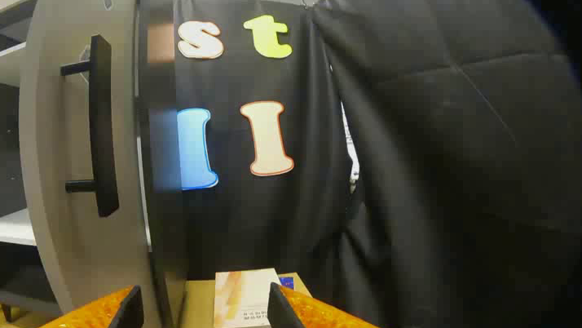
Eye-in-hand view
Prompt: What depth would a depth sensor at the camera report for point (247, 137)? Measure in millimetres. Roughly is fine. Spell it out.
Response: Nine hundred thirty-six millimetres

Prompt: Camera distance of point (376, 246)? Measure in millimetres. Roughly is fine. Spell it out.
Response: Eight hundred forty-three millimetres

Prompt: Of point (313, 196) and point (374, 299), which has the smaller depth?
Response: Point (374, 299)

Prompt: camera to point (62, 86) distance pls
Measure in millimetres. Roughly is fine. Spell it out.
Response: One hundred twenty-five millimetres

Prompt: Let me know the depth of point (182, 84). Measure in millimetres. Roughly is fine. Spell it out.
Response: Eight hundred fifty-two millimetres

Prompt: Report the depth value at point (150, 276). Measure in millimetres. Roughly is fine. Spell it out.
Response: Three hundred twenty-five millimetres

